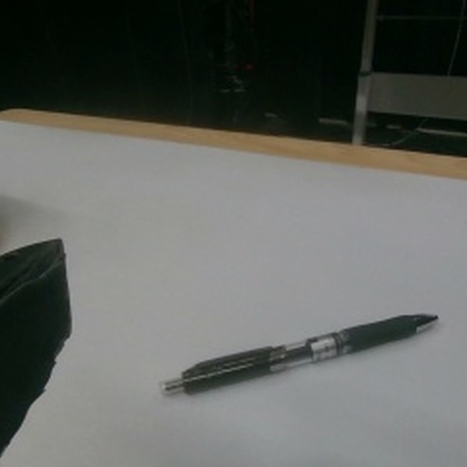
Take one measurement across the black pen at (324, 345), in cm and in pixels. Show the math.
Actual size ≈ 14.7 cm
Endpoints: (161, 387), (435, 317)
Apparent size = √((435 - 161)² + (387 - 317)²) = 283 px
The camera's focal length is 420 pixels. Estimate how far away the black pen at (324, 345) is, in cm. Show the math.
Depth = focal length · actual size / apparent size = 420 · 14.7 / 283 = 21.8 cm
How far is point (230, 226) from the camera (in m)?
0.325
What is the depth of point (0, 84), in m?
1.458
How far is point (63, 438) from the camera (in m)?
0.189
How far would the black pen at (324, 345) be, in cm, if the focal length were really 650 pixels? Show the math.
Depth = focal length · actual size / apparent size = 650 · 14.7 / 283 = 33.8 cm
